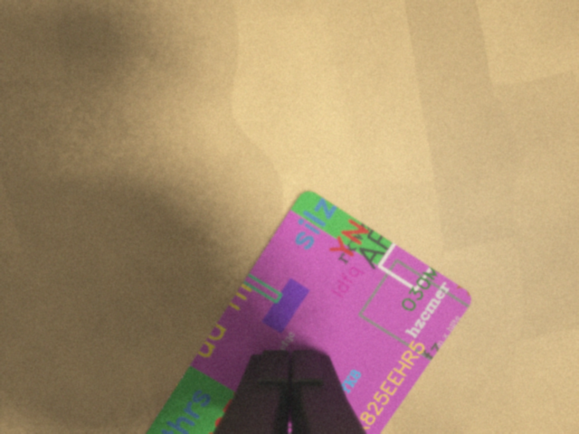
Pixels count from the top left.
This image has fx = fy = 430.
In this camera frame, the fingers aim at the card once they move up.
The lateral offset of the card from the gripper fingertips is 1 cm right.
